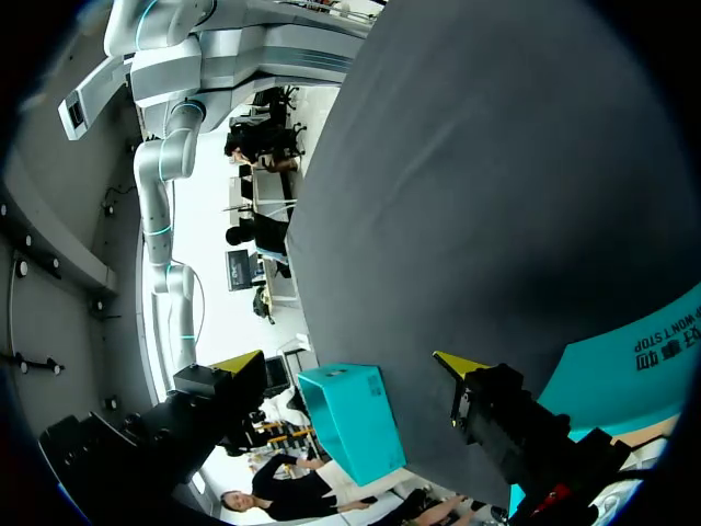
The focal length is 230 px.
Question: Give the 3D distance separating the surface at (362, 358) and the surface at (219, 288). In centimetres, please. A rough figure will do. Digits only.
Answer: 301

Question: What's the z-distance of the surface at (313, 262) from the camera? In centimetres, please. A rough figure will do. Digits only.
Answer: 81

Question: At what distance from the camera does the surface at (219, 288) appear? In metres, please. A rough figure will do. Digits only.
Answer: 2.93

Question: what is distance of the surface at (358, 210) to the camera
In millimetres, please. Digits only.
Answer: 489

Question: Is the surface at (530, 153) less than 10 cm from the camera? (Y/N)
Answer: N

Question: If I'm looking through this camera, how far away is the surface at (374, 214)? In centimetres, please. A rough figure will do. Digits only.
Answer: 44

